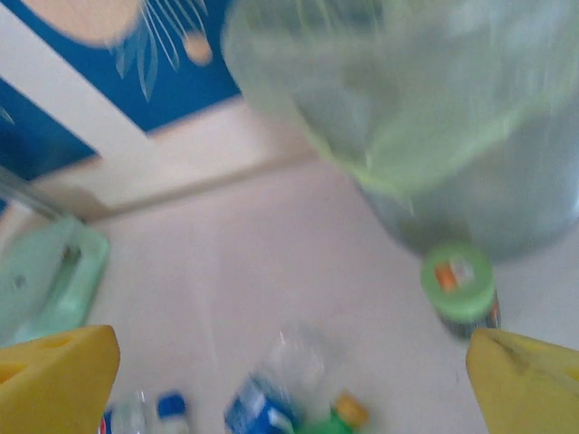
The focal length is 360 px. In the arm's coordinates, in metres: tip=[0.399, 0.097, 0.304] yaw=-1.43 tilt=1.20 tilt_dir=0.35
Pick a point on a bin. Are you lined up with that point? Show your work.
Bin: at (434, 117)
Spot straight below the gripper: below the picture
Error right in the picture ≈ 0.057 m
Error up in the picture ≈ 0.121 m
Picture right, in the arm's axes = (cos(yaw), sin(yaw)) = (cos(-1.43), sin(-1.43)) = (0.140, -0.990)
Picture up, in the arm's axes = (-sin(yaw), cos(yaw)) = (0.990, 0.140)
Move = error right * picture right + error up * picture up = 0.057 * (0.140, -0.990) + 0.121 * (0.990, 0.140) = (0.128, -0.039) m
Target = tip + move = (0.399, 0.097) + (0.128, -0.039) = (0.527, 0.058) m
Length of the move = sqrt(0.128^2 + (-0.039)^2) = 0.134 m
Lined up (within 0.02 m)? 0.134 >= 0.02, so no
